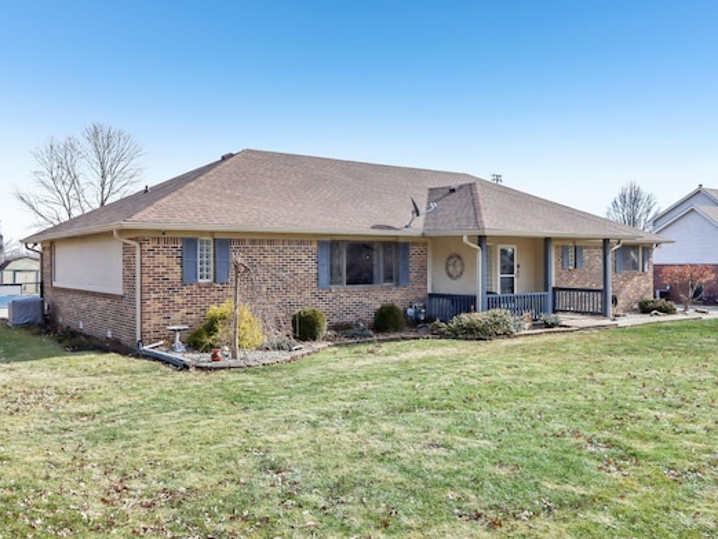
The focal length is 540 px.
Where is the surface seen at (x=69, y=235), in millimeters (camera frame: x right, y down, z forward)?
(-8128, -969, 14891)

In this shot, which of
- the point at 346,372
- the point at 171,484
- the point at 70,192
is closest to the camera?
the point at 171,484

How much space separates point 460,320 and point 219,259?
634 centimetres

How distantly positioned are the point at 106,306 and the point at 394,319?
7482mm

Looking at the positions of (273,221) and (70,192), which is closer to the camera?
(273,221)

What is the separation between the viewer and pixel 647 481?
5042 millimetres

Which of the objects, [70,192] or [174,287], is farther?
[70,192]

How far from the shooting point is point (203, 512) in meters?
4.33

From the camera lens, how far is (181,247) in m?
12.1

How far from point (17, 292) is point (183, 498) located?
2799 cm

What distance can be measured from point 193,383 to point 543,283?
12.3 metres

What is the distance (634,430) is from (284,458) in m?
4.17

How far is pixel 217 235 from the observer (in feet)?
41.4

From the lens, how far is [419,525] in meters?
4.15

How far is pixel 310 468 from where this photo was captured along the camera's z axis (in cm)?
526

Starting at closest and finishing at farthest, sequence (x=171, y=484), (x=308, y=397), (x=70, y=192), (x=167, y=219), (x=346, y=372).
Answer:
(x=171, y=484) → (x=308, y=397) → (x=346, y=372) → (x=167, y=219) → (x=70, y=192)

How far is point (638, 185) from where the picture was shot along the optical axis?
6567 cm

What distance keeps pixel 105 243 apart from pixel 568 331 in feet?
41.7

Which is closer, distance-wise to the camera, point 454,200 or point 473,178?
point 454,200

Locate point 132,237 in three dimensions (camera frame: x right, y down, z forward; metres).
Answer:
(-5.09, -0.71, 11.97)

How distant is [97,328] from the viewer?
45.7ft

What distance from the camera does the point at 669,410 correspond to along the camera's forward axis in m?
7.41

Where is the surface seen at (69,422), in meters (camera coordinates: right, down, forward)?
(-3.65, 1.93, 6.71)
